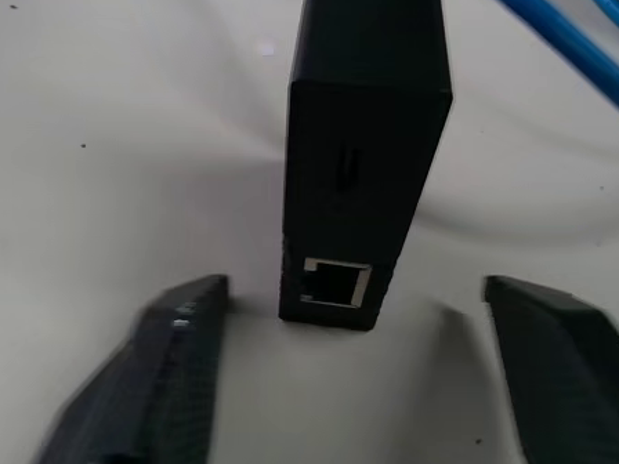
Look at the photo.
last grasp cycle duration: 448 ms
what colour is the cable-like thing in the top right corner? blue
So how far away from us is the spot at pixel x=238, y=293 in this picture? Roughly 10.6 cm
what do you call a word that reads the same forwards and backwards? It's called a palindrome.
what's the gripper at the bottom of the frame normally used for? grasping and holding objects
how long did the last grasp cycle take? 448 ms
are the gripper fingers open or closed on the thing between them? They're open, with a gap on both sides.
